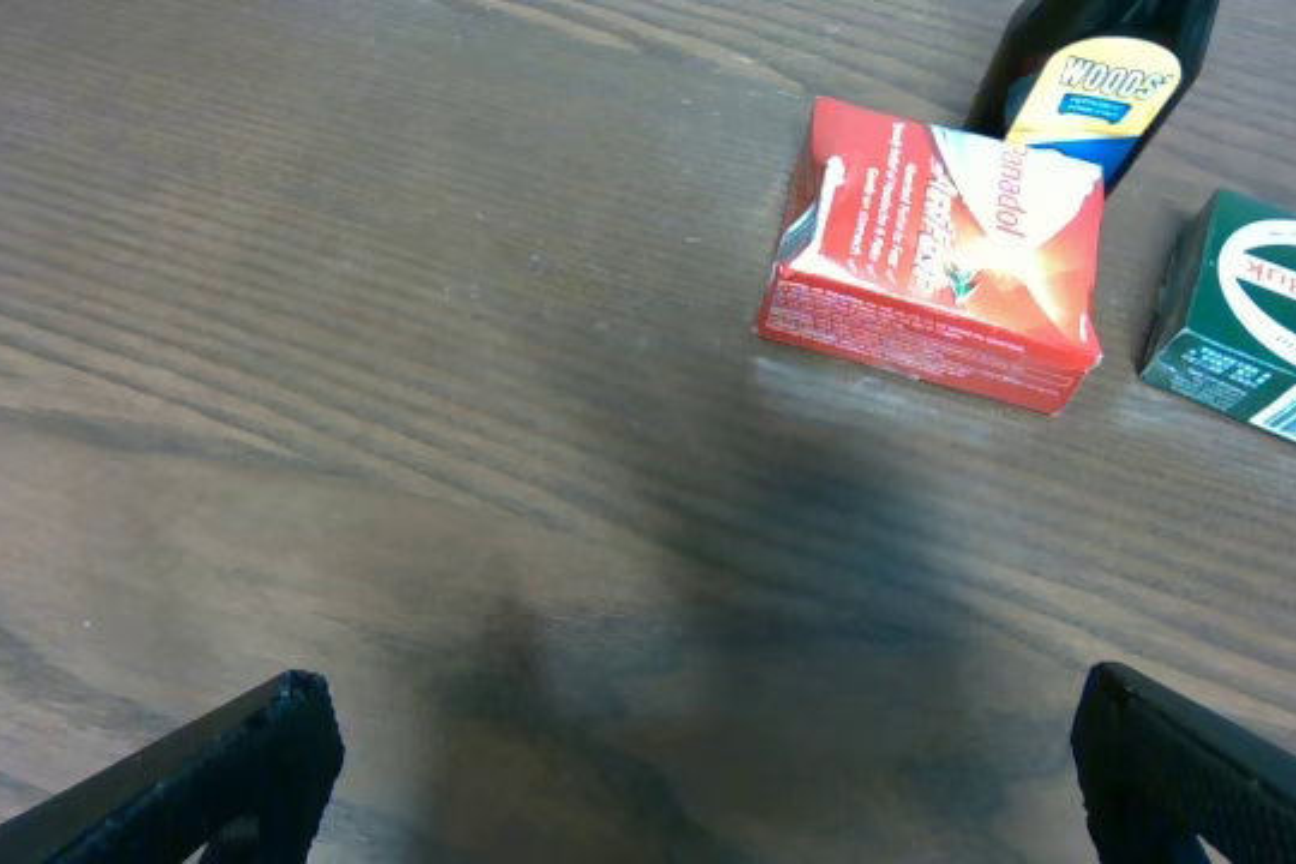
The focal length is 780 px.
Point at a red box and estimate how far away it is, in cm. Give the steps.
Location: (934, 267)
Endpoints: (784, 217), (1090, 292)
Apparent span = sqrt((1090 - 784)^2 + (292 - 217)^2) = 315 px
True span ≈ 8.2 cm
Distance from the camera = focal length * true span / apparent span = 780 * 8.2 / 315 = 20.3 cm
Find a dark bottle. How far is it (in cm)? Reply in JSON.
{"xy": [1100, 58], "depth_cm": 20.1}
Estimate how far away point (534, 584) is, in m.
0.186
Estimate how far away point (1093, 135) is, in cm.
22.0
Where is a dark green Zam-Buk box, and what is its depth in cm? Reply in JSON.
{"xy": [1292, 332], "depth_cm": 20.6}
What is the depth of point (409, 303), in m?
0.221
